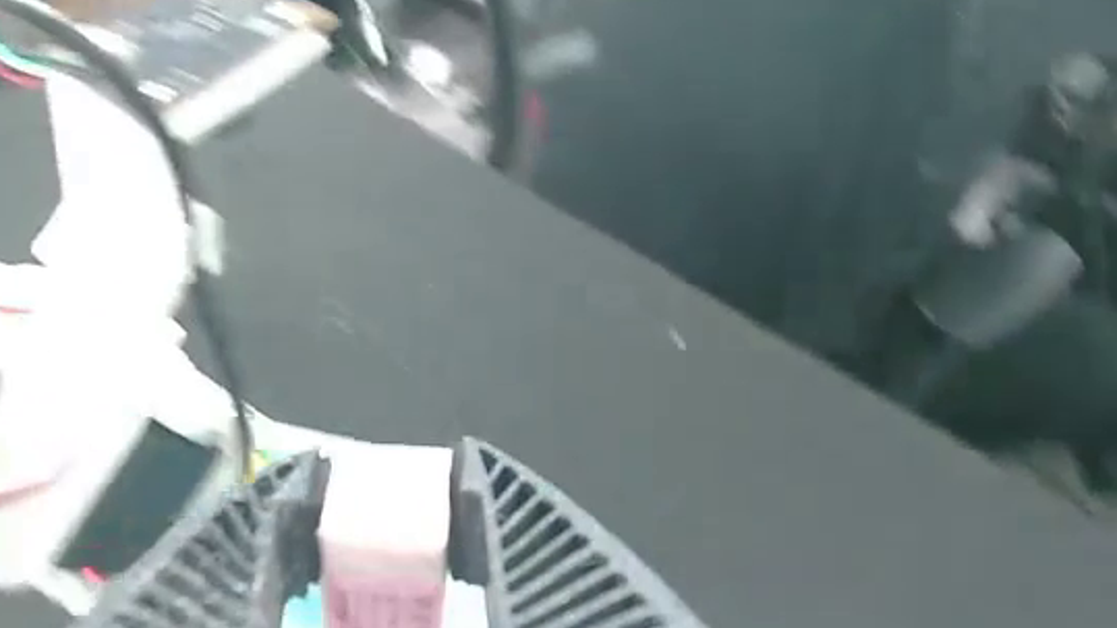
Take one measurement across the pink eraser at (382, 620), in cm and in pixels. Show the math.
Physical span ≈ 1.6 cm
Endpoints: (323, 617), (441, 624)
Apparent span = √((441 − 323)² + (624 − 617)²) = 118 px
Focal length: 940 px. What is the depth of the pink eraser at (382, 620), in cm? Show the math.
Depth = focal length × physical span ÷ apparent span = 940 × 1.6 ÷ 118 = 12.7 cm
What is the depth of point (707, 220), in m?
0.723
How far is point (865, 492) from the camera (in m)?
0.429
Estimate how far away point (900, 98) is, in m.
0.576
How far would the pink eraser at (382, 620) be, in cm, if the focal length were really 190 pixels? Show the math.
Depth = focal length × physical span ÷ apparent span = 190 × 1.6 ÷ 118 = 2.6 cm
